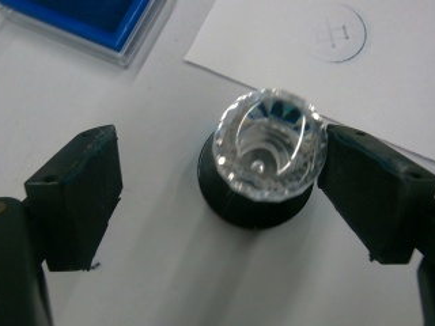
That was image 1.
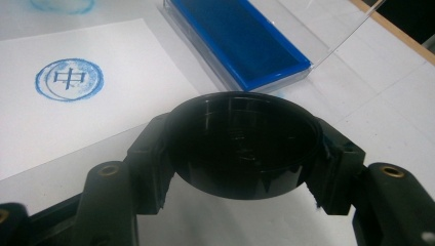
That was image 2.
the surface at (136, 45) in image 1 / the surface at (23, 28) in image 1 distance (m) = 0.08
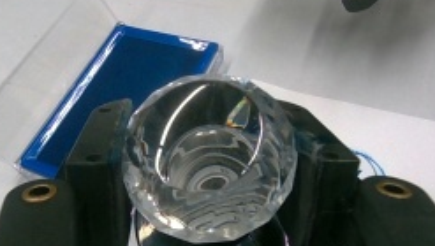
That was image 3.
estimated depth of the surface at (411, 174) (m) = 0.22
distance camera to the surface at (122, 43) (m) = 0.28
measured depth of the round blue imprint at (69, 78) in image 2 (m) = 0.15
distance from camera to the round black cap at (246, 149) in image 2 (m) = 0.08
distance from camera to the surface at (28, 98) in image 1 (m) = 0.17
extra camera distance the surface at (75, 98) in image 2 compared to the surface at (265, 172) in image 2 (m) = 0.08
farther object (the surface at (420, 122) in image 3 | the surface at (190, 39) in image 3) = surface at (190, 39) in image 3
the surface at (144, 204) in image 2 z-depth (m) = 0.06
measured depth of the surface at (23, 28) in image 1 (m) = 0.18
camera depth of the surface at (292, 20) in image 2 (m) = 0.28
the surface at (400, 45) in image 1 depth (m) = 0.17
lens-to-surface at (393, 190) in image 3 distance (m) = 0.08
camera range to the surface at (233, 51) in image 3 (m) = 0.29
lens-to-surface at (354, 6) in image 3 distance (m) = 0.24
